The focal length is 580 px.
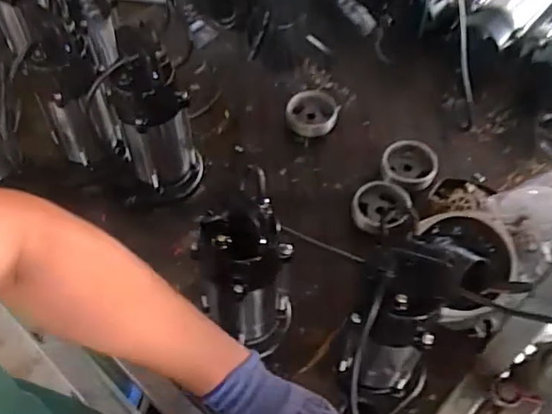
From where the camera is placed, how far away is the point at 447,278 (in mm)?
718

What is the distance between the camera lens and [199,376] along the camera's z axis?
523 millimetres

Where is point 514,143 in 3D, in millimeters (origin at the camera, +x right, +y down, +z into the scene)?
(412, -110, 1019)

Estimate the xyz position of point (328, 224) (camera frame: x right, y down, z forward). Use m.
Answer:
(0.087, 0.030, 0.959)

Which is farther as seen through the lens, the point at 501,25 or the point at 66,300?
the point at 501,25

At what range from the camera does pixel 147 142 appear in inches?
31.58

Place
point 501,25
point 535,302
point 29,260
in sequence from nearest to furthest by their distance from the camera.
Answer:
point 29,260, point 535,302, point 501,25

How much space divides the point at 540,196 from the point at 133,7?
0.887 m

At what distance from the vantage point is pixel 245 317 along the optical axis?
0.772 m

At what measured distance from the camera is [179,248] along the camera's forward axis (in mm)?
898

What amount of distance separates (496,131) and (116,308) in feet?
2.567

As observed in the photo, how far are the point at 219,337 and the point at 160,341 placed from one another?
0.056 metres

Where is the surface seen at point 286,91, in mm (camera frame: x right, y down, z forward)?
(19, -220, 1110)

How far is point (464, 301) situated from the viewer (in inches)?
29.16

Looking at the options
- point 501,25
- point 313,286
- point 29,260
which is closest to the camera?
point 29,260

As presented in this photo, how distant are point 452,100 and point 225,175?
44.5 centimetres

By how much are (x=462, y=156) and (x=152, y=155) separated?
0.541 meters

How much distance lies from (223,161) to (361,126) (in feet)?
0.854

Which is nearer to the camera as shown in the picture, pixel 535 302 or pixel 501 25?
pixel 535 302

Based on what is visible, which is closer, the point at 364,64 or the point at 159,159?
the point at 159,159

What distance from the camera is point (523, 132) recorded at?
1.013 meters

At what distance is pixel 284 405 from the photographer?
51.6cm

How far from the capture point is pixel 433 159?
0.969 meters
